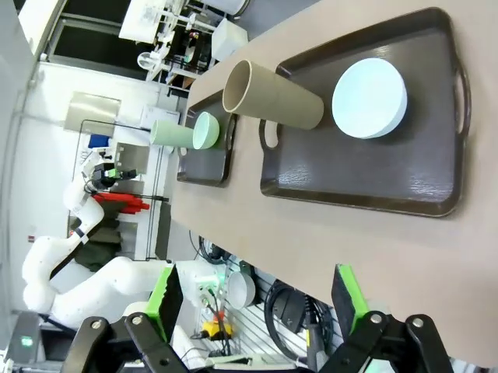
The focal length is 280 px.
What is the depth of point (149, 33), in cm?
265.8
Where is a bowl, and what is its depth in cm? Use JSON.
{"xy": [369, 99], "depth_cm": 33.7}
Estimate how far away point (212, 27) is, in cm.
282.9
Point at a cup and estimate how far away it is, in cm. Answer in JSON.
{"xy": [257, 92], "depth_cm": 38.6}
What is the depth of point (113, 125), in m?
3.87
